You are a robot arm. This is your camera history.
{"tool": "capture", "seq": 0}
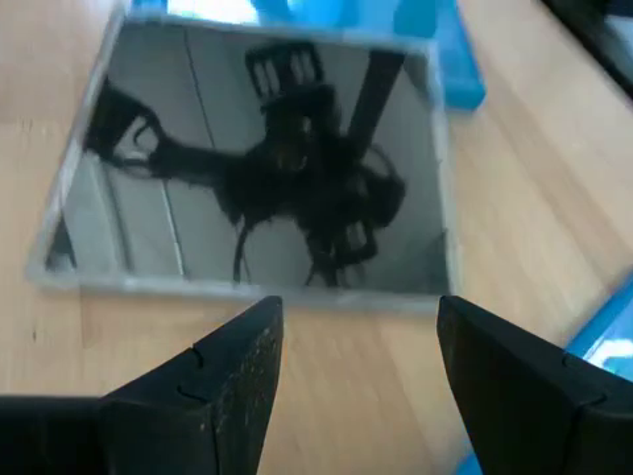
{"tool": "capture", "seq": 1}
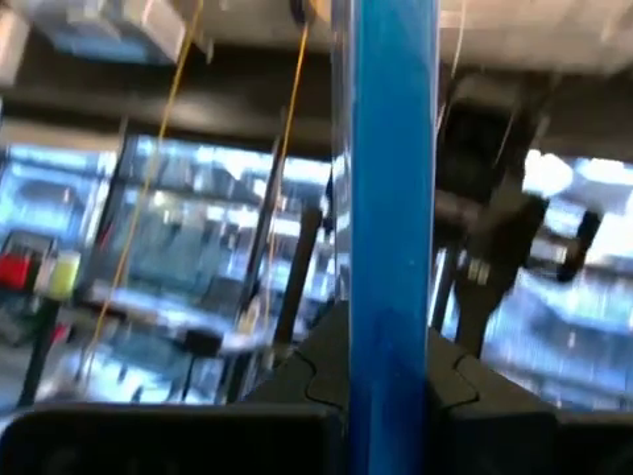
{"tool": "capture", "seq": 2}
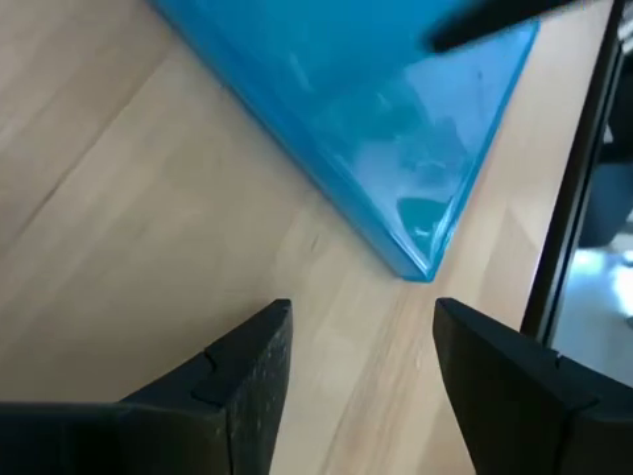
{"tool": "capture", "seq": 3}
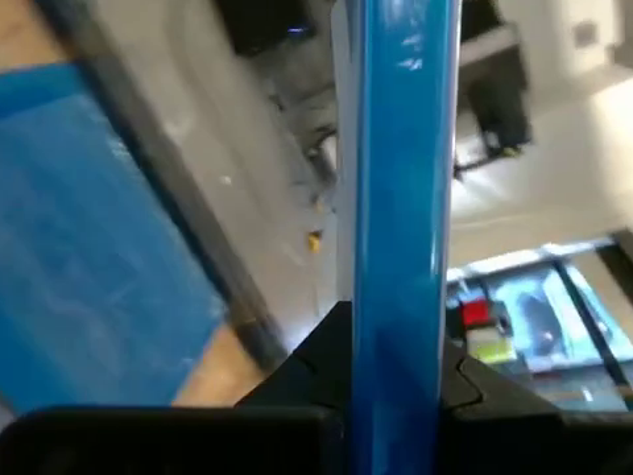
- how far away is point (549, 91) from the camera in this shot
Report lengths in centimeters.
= 336
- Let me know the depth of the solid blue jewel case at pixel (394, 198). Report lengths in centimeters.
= 6
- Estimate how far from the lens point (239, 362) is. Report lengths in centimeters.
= 33
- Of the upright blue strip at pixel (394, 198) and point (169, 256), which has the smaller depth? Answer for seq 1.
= upright blue strip at pixel (394, 198)
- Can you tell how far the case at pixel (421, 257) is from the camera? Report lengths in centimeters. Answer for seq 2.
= 14
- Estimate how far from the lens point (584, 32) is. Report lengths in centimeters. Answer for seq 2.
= 26
